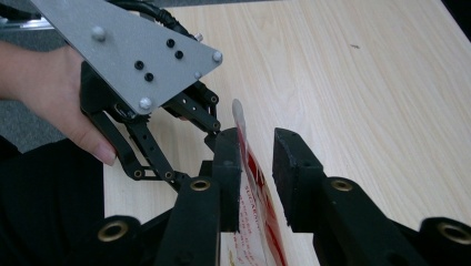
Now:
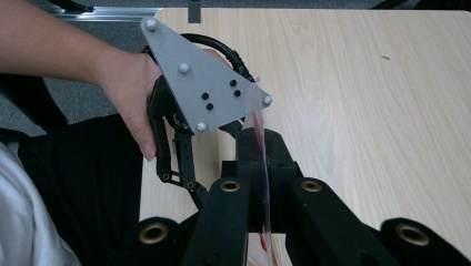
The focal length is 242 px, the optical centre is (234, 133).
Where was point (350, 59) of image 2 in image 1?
[319, 51]
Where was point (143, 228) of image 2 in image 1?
on the gripper
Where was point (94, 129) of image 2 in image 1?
[47, 157]
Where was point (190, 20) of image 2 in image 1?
hidden
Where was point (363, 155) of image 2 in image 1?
[344, 153]
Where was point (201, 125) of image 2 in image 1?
moved
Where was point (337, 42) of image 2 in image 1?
[304, 34]
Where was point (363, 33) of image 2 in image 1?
[330, 22]
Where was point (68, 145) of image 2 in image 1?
[15, 181]
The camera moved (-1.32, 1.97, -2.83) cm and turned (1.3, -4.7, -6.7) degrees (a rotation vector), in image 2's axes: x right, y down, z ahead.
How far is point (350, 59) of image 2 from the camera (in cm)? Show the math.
Match in image 1: (319, 51)
Lens distortion: small
With the camera's turn undone = (319, 51) rotated by (-1.3, 4.7, 6.7) degrees = (350, 66)
Parallax in y = 66 - 59 = 7 px, too small to triangulate
Depth by eye ≈ 38.5 cm
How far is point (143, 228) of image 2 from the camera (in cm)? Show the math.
Match in image 1: it moves with the camera, so can't triangulate
Depth by eye ≈ 5.9 cm
